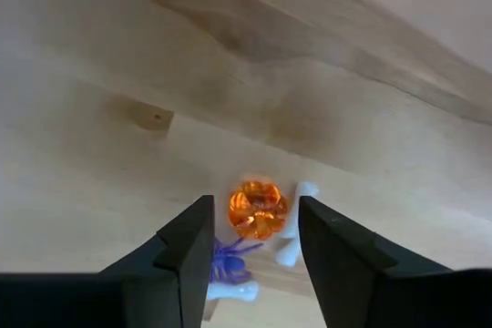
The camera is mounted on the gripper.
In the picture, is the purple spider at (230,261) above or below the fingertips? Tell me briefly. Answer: The purple spider at (230,261) appears below the fingertips in the picture.
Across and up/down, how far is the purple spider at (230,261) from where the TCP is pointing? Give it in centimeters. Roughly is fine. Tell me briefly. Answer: Shift 1 centimetre left and 3 centimetres down.
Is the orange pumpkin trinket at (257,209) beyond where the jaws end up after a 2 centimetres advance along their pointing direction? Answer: no
